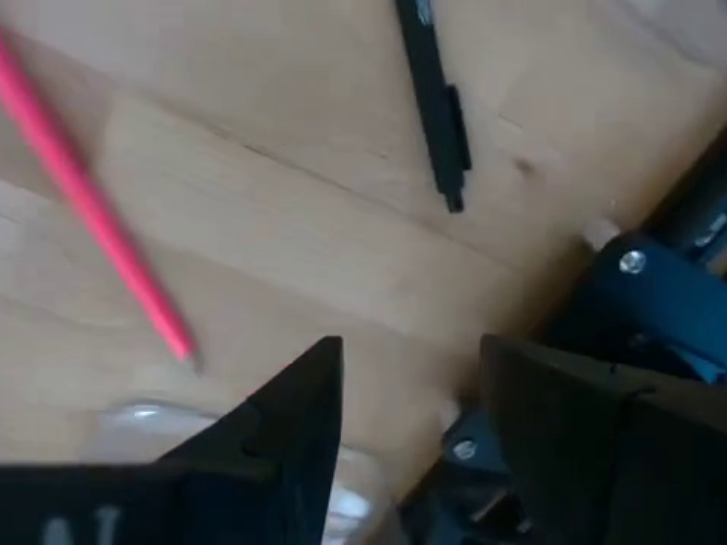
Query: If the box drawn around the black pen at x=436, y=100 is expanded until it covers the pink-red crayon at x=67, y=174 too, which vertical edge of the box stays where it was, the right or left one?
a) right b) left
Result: a)
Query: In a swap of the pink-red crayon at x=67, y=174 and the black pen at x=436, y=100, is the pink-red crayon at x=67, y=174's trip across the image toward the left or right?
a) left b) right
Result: b)
